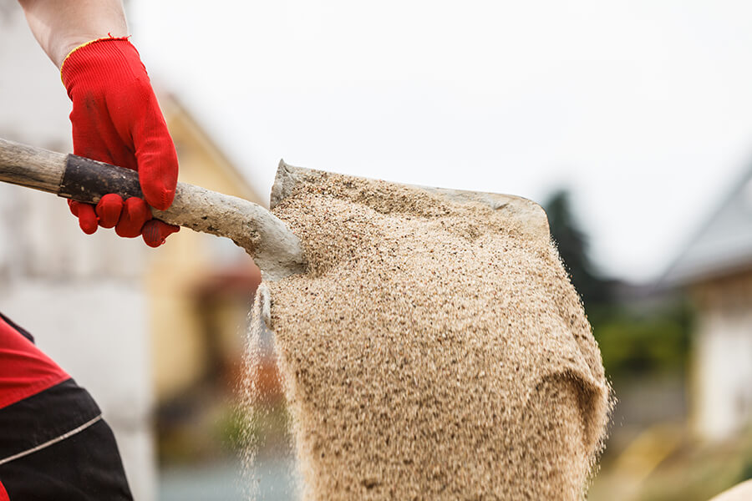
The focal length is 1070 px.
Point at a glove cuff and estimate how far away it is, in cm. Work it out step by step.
Position in the image: (94, 57)
Edges: (60, 73), (129, 42)
Apparent span = sqrt((129 - 60)^2 + (73 - 42)^2) = 76 px
True span ≈ 7.0 cm
Depth = focal length * true span / apparent span = 1070 * 7.0 / 76 = 98.6 cm
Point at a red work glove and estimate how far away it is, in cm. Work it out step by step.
Position in the image: (120, 136)
Edges: (99, 39), (149, 245)
Apparent span = sqrt((149 - 99)^2 + (245 - 39)^2) = 212 px
True span ≈ 19.2 cm
Depth = focal length * true span / apparent span = 1070 * 19.2 / 212 = 96.9 cm
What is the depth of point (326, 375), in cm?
92.2
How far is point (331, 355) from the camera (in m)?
0.927
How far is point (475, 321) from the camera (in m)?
0.937
